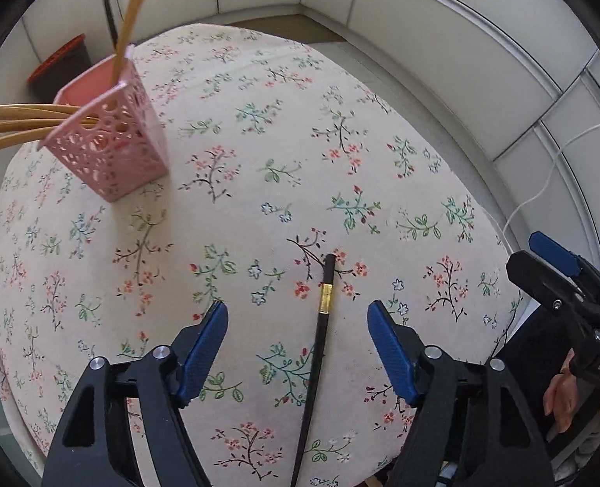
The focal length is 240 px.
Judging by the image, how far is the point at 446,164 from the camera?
214mm

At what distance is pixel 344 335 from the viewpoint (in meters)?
0.156

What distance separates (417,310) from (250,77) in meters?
0.294

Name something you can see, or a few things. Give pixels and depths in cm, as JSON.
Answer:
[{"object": "pink lattice holder", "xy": [108, 146], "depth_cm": 11.7}, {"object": "single black chopstick", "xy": [318, 340], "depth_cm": 15.1}, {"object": "floral tablecloth", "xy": [260, 153], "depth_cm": 19.3}]

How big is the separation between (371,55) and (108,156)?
962mm

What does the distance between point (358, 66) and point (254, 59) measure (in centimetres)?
64.2

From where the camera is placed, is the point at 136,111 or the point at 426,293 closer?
the point at 136,111

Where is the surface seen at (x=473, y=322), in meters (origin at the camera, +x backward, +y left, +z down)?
(-0.166, -0.156, 0.071)

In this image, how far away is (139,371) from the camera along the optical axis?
5.7 centimetres

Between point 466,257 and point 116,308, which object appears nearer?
point 116,308

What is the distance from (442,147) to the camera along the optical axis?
0.589m

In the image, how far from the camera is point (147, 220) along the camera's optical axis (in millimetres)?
166

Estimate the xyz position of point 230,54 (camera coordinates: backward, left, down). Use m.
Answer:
(-0.247, 0.096, -0.263)

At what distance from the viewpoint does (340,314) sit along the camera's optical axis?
160 millimetres

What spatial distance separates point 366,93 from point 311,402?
1.009 feet

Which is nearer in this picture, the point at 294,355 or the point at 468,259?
the point at 294,355

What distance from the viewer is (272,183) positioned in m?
0.186

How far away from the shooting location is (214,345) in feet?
0.292
